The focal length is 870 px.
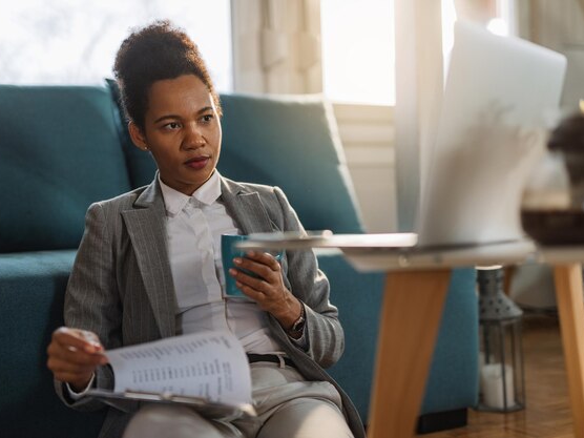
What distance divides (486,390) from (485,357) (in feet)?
0.31

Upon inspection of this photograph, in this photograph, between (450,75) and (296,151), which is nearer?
(450,75)

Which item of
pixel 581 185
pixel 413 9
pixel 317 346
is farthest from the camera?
pixel 413 9

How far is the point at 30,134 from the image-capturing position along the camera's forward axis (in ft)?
6.64

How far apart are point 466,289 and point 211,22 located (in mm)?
1392

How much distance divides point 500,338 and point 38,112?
1385 mm

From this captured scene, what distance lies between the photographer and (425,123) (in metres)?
3.09

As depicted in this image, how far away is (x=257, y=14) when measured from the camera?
3104 mm

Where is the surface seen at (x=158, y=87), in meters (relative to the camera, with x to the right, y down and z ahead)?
(-0.23, -0.22, 1.48)

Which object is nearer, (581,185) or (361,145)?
(581,185)

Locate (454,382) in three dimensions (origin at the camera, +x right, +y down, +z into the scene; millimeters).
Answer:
(412, 416, 2205)

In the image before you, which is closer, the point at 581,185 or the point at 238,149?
the point at 581,185

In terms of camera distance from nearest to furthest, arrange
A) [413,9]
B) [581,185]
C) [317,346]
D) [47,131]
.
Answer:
[581,185], [317,346], [47,131], [413,9]

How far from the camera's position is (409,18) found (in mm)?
3126

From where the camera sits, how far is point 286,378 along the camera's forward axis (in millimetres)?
1376

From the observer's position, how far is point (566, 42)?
3852 mm

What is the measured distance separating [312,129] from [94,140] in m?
0.64

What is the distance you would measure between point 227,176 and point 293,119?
13.2 inches

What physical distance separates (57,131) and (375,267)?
1.36 m

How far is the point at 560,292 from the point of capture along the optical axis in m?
1.28

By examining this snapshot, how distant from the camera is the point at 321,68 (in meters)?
3.18

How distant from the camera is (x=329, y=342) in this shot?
1426 millimetres

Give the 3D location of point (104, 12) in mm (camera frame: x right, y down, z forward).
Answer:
(-607, -670, 2796)
